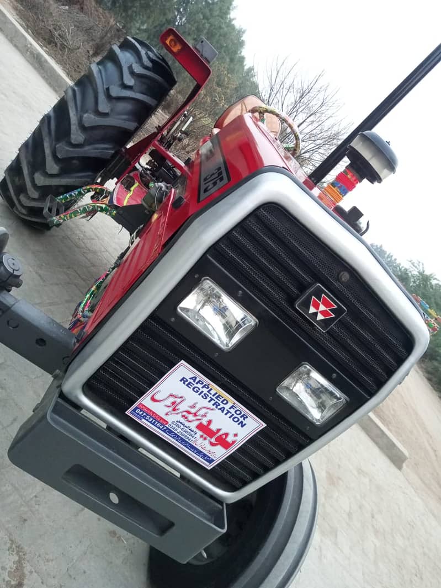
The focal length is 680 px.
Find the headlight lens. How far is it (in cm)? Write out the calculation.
Position in the image: (217, 314)
Endpoints: (189, 294), (244, 336)
Span in pixels = sqrt((244 - 189)^2 + (336 - 294)^2) = 69 px
Actual span: about 14.9 cm
Depth = focal length * actual span / span in pixels = 680 * 14.9 / 69 = 146.8 cm
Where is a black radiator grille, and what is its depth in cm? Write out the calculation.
Position in the image: (278, 289)
Endpoints: (118, 411), (365, 284)
Span in pixels = sqrt((365 - 118)^2 + (411 - 284)^2) = 278 px
Actual span: about 60.3 cm
Depth = focal length * actual span / span in pixels = 680 * 60.3 / 278 = 147.5 cm
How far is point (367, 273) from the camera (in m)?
1.395
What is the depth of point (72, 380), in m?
1.535
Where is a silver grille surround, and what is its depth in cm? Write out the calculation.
Position in the image: (179, 268)
Endpoints: (68, 394), (365, 244)
Span in pixels = sqrt((365 - 68)^2 + (394 - 244)^2) = 333 px
Actual span: about 69.6 cm
Depth = focal length * actual span / span in pixels = 680 * 69.6 / 333 = 142.1 cm
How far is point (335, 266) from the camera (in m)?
1.393
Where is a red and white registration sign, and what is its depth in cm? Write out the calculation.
Position in the image: (196, 416)
Endpoints: (145, 394), (248, 438)
Span in pixels = sqrt((248 - 145)^2 + (438 - 394)^2) = 112 px
Actual span: about 25.8 cm
Depth = focal length * actual span / span in pixels = 680 * 25.8 / 112 = 156.6 cm
